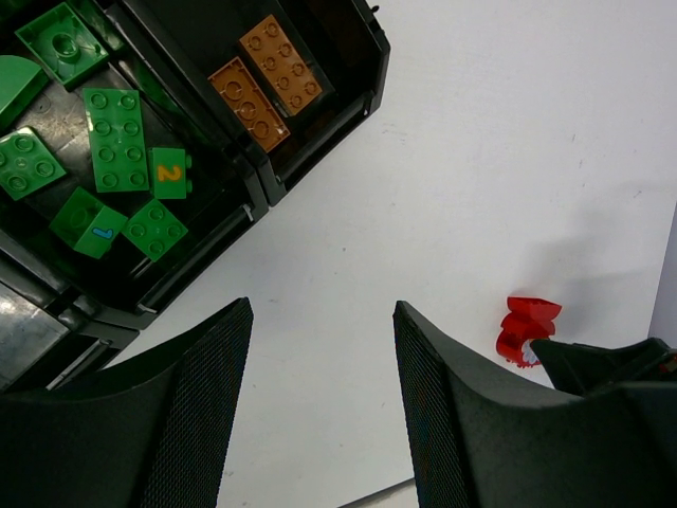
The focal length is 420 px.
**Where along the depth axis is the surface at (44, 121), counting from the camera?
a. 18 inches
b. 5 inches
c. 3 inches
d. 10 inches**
d

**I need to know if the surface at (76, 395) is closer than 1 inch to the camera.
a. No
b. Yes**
a

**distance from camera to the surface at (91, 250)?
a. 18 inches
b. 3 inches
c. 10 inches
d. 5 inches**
c

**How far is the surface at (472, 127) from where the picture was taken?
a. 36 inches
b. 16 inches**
b

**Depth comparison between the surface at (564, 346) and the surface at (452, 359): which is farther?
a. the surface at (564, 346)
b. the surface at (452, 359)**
a

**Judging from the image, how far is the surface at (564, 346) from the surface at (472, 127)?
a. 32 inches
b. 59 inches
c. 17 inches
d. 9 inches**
d

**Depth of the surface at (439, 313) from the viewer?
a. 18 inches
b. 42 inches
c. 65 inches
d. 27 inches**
a

